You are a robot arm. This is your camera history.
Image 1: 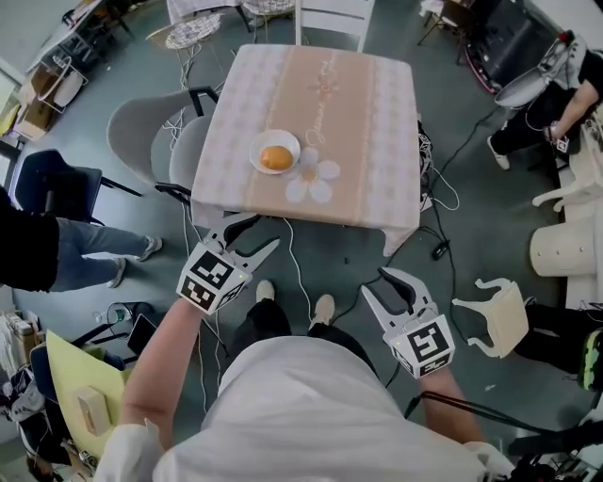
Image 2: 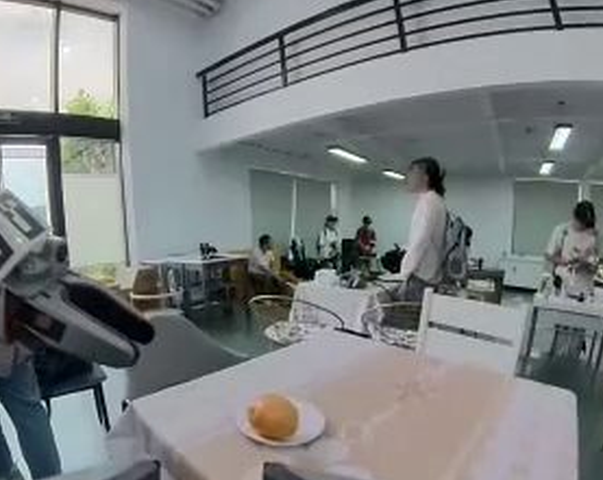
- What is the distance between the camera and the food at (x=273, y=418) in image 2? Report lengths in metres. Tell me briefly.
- Roughly 0.5m from the viewpoint.
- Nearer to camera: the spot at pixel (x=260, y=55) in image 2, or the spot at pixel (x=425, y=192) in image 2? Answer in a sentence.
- That's the spot at pixel (x=425, y=192) in image 2.
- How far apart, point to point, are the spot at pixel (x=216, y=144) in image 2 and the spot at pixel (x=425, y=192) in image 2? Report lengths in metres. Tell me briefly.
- 3.4m or so.
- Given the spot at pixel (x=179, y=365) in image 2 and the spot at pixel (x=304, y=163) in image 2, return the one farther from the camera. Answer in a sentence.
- That's the spot at pixel (x=304, y=163) in image 2.
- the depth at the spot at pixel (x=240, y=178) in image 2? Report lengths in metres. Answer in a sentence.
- Its depth is about 5.8m.
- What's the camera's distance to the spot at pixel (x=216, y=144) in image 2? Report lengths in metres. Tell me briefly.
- Roughly 4.9m from the viewpoint.
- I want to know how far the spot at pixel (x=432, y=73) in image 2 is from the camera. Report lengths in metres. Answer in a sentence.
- The depth is 3.2m.
